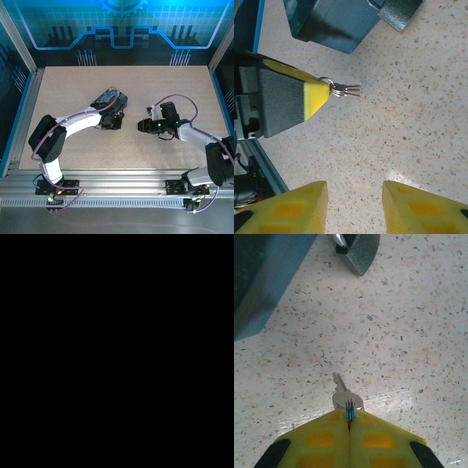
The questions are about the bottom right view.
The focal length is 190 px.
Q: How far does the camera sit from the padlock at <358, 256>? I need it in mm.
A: The padlock at <358, 256> lies at roughly 109 mm from the camera.
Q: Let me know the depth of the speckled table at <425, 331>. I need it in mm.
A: From the viewpoint of this photo, the speckled table at <425, 331> is 148 mm away.
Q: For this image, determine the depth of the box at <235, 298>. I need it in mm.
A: The camera is separated from the box at <235, 298> by 52 mm.
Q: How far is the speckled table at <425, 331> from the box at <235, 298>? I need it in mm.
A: The distance separating the speckled table at <425, 331> and the box at <235, 298> is roughly 132 mm.
